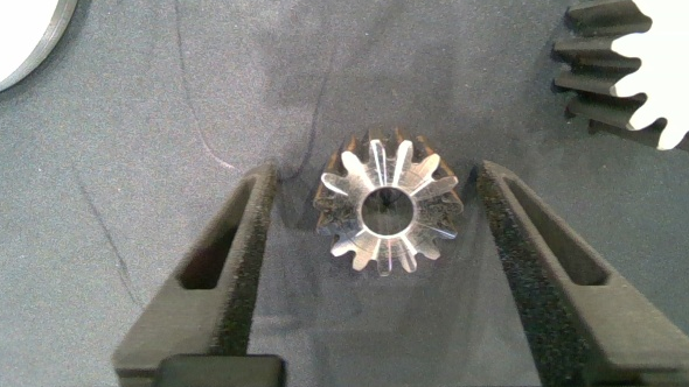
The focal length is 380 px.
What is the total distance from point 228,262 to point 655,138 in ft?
0.344

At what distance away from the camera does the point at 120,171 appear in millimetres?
132

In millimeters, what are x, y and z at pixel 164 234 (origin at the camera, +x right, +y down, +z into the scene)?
(-67, 15, 140)

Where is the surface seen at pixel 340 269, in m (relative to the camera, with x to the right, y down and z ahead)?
(-0.002, 0.029, 0.142)

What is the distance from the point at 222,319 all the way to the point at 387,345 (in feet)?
0.330

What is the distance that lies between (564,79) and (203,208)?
124mm

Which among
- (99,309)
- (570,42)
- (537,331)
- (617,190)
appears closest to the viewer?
(537,331)

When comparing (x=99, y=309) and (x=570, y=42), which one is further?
(x=99, y=309)

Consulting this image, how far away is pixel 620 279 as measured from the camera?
0.077m

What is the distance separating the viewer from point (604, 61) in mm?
97

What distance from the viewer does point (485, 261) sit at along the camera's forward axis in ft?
0.454

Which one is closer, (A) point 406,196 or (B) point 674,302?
(A) point 406,196

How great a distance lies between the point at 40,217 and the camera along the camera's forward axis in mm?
140

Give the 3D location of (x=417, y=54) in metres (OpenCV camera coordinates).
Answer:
(0.022, -0.042, 0.114)

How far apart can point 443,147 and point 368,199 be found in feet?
0.113

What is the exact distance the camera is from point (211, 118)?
0.406ft

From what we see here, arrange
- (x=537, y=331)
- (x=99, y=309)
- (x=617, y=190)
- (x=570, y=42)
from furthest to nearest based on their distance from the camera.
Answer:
(x=99, y=309) → (x=617, y=190) → (x=570, y=42) → (x=537, y=331)

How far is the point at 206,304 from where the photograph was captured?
72mm

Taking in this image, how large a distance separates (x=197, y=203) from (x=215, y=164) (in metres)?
0.017

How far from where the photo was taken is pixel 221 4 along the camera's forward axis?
112 millimetres

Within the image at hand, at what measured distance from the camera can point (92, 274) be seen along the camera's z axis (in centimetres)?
14.8

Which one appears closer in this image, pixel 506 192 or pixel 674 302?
pixel 506 192

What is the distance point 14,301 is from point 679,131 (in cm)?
23.4
